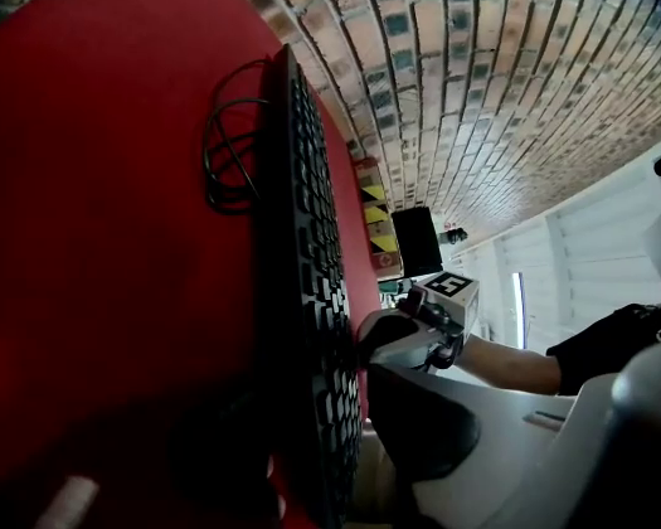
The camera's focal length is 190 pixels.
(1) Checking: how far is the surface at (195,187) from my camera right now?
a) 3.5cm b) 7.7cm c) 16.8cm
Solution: b) 7.7cm
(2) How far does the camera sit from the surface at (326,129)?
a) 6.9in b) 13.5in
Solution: b) 13.5in
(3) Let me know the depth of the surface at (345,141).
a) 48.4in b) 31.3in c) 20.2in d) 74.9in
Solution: c) 20.2in
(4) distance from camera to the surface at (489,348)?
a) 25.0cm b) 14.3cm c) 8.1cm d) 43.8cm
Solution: a) 25.0cm
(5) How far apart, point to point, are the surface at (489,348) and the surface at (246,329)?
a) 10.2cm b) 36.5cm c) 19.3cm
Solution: b) 36.5cm
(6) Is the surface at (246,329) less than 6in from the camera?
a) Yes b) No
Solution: a) Yes
